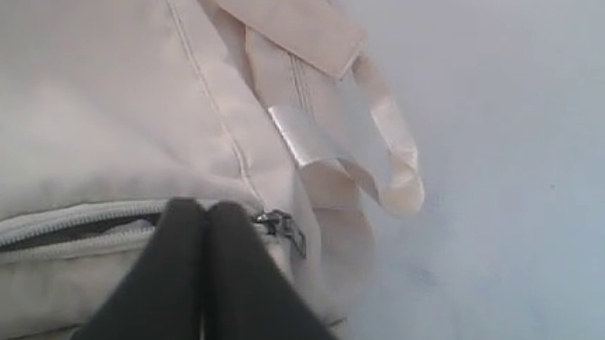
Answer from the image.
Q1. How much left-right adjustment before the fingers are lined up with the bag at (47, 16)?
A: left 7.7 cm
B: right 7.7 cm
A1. A

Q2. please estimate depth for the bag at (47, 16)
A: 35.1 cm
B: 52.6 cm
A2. A

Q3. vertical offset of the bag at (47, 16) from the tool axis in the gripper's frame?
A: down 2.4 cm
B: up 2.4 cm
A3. A

